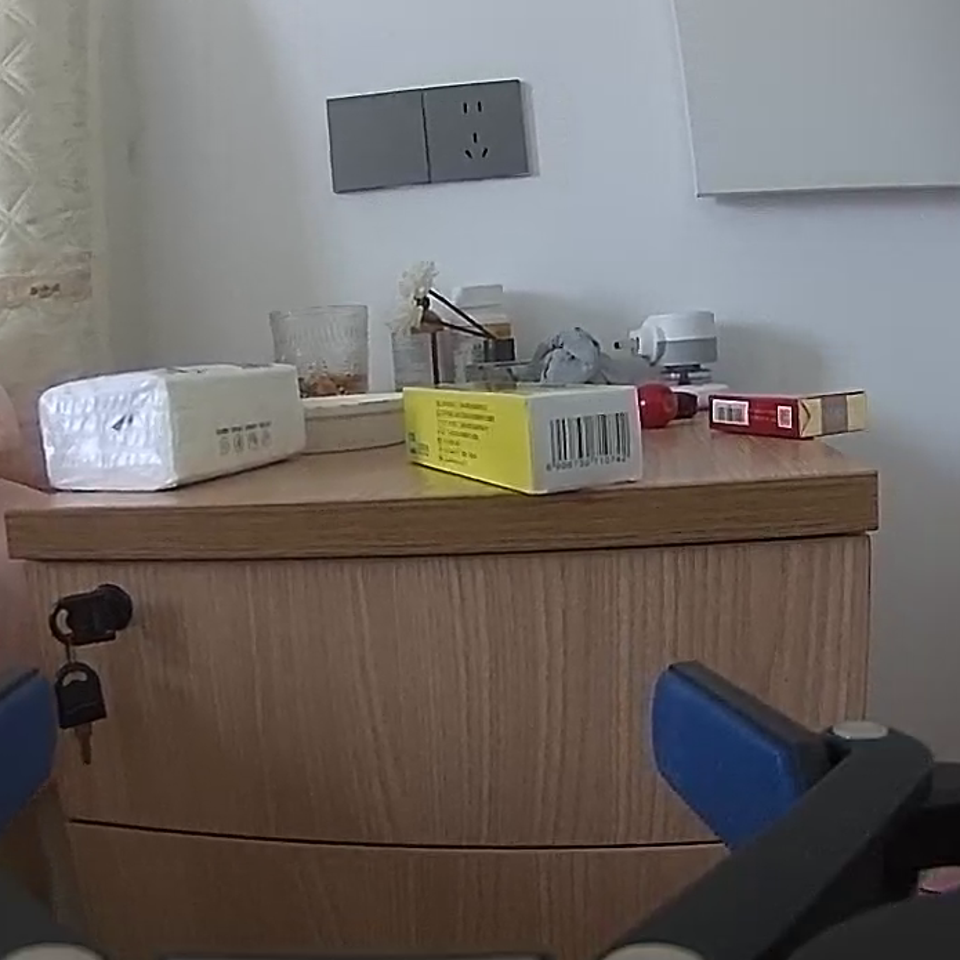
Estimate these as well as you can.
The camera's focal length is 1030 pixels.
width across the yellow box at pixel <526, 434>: 0.044 meters
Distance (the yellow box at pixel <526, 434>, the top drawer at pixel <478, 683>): 0.114 meters
